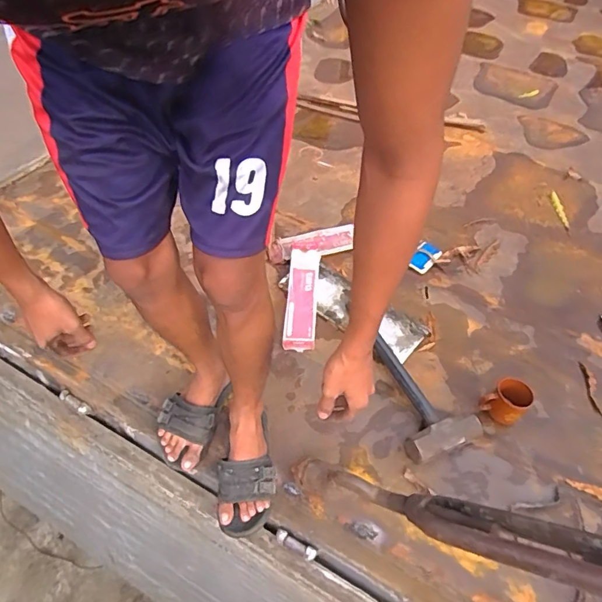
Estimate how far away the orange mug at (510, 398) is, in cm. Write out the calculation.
Edges: (489, 419), (525, 383)
Physical size ≈ 11.6 cm
Apparent size = √((525 - 489)² + (419 - 383)²) = 51 px
Focal length ≈ 450 px
Distance from the camera = focal length · physical size / apparent size = 450 · 11.6 / 51 = 102.4 cm
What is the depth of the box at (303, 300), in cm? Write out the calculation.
Edges: (306, 251), (297, 351)
Physical size ≈ 26.8 cm
Apparent size = √((306 - 297)² + (351 - 251)²) = 100 px
Distance from the camera = focal length · physical size / apparent size = 450 · 26.8 / 100 = 120.6 cm
